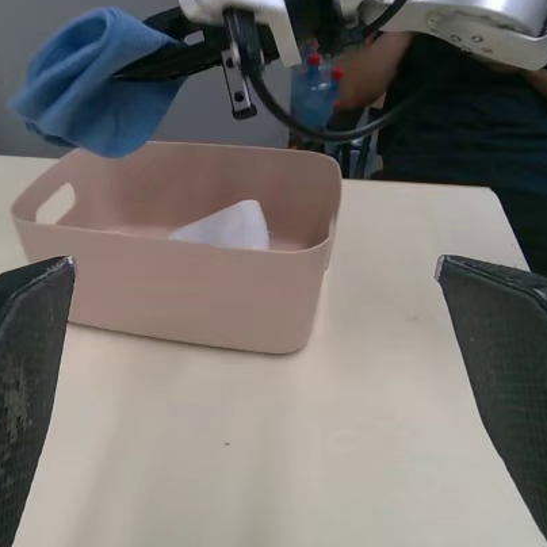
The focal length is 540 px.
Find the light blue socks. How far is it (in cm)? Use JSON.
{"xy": [91, 80], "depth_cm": 27.9}
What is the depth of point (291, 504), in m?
0.291
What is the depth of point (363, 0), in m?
0.278
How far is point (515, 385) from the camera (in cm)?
7.8
